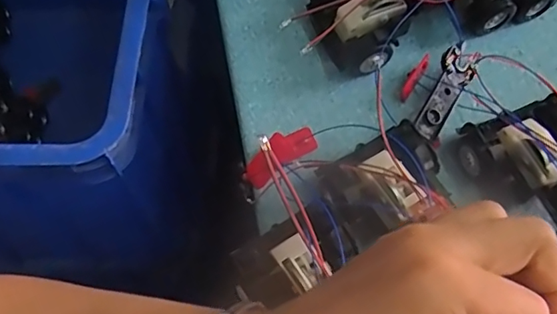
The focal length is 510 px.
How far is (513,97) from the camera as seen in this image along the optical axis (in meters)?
0.390

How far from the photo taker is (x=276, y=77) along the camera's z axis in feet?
1.288

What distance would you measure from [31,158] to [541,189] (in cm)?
34.7

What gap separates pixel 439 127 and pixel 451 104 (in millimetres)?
21

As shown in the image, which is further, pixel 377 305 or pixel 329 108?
pixel 329 108

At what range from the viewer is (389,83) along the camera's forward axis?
39.0cm

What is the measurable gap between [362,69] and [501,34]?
126 mm

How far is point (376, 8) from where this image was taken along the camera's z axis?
372 mm

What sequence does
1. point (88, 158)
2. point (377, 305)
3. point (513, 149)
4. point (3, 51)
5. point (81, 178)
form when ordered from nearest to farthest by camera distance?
point (377, 305) → point (513, 149) → point (88, 158) → point (81, 178) → point (3, 51)

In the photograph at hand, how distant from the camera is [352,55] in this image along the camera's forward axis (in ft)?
1.255

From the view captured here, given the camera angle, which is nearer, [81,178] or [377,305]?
[377,305]

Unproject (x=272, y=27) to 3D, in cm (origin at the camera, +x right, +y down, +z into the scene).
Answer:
(-0.5, -10.5, 41.5)

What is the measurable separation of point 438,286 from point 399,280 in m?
0.012

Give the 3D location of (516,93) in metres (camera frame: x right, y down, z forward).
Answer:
(0.182, -0.048, 0.391)

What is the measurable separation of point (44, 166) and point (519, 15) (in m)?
0.383

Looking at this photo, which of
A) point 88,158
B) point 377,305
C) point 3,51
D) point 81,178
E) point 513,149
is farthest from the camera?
point 3,51

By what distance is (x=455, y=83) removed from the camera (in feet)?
1.220

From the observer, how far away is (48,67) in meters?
0.841

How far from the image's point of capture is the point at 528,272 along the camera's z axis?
0.180m

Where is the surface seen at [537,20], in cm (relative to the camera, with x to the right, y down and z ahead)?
(21.2, -11.2, 41.9)

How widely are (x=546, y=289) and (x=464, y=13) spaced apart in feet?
0.911

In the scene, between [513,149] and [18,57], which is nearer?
[513,149]

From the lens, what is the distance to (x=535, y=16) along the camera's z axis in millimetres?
416
